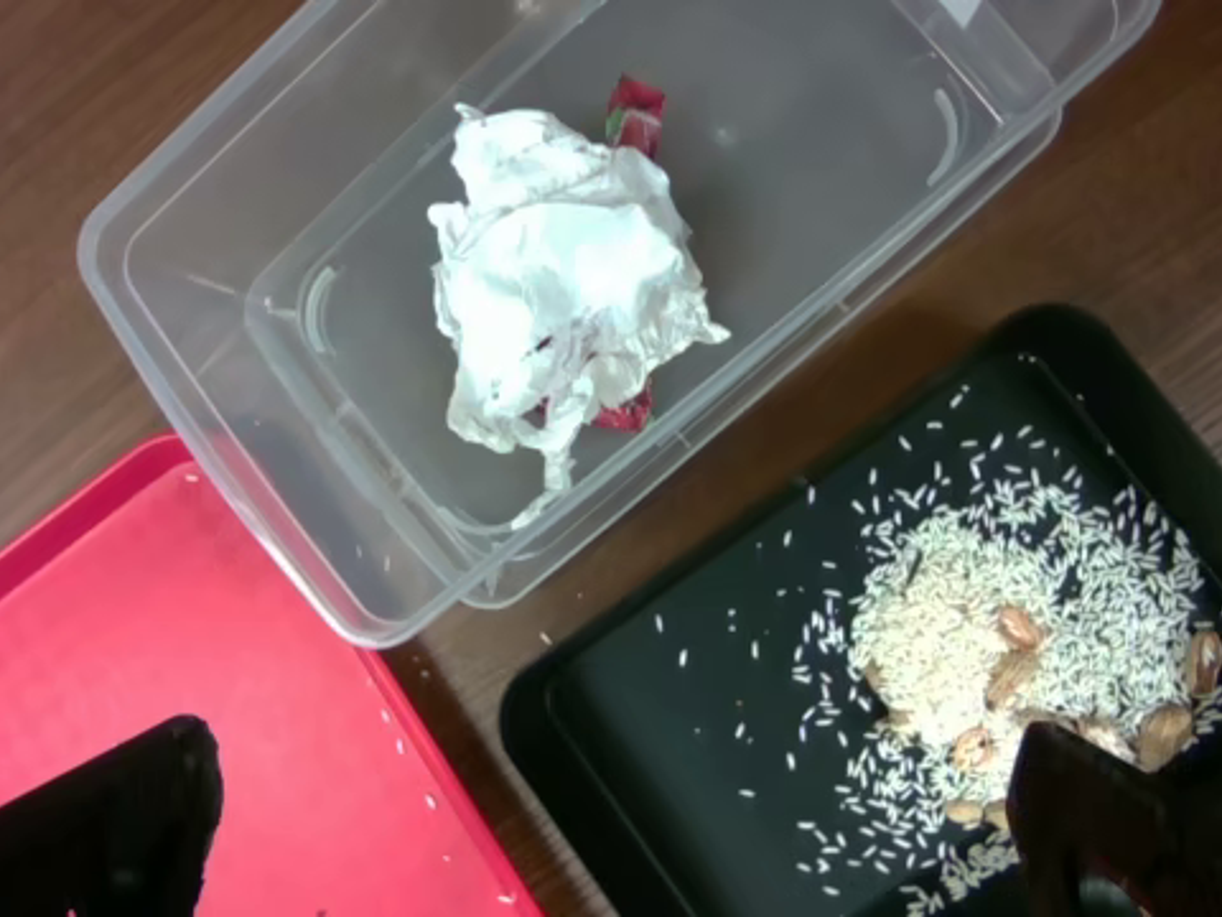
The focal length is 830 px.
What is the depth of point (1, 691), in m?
0.40
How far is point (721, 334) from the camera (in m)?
0.34
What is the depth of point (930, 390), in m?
0.33
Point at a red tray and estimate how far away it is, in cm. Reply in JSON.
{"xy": [131, 622], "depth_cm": 38.6}
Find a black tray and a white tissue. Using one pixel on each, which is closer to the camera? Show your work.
Black tray: at (630, 755), depth ~ 35.0 cm
White tissue: at (566, 271), depth ~ 31.2 cm
Depths: 31.2 < 35.0
Closer: white tissue
